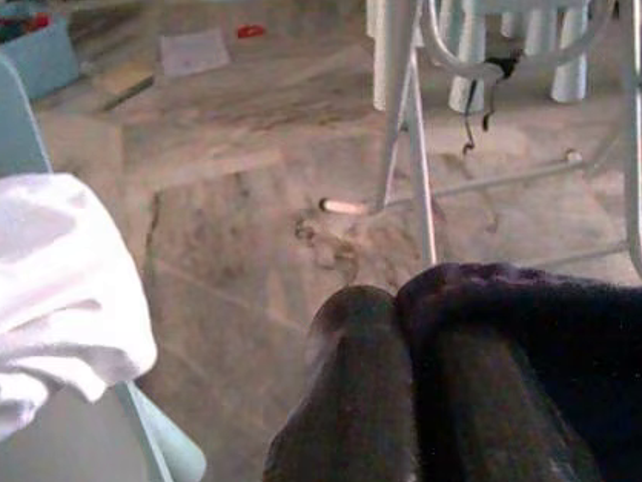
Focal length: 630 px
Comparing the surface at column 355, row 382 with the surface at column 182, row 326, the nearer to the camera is the surface at column 355, row 382.
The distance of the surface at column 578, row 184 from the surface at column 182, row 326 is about 0.803m.
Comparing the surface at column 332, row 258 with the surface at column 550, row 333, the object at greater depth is the surface at column 332, row 258.
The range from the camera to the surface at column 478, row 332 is 0.073m.
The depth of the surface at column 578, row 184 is 1.222m.
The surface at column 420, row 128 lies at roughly 0.845m from the camera.
